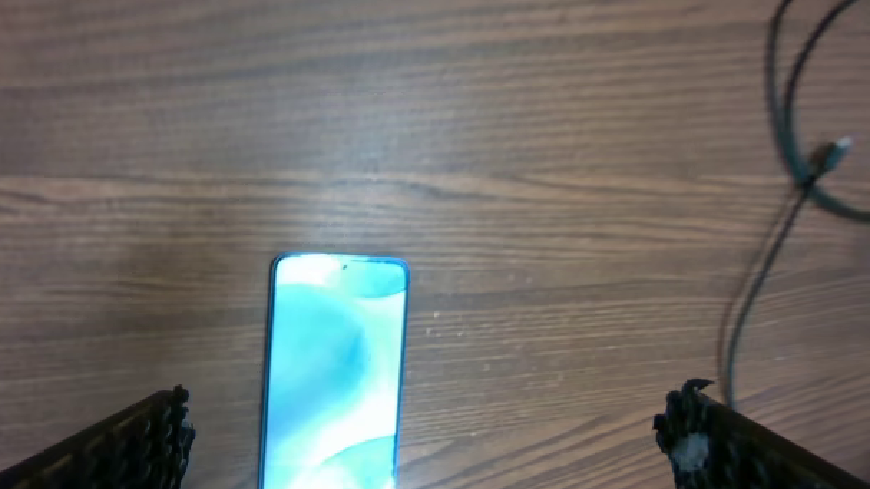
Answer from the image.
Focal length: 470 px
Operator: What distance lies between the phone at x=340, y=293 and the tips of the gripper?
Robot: Estimated at 167 mm.
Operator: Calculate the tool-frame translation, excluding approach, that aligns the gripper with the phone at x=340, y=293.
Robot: Move 39 mm to the left and 61 mm down.
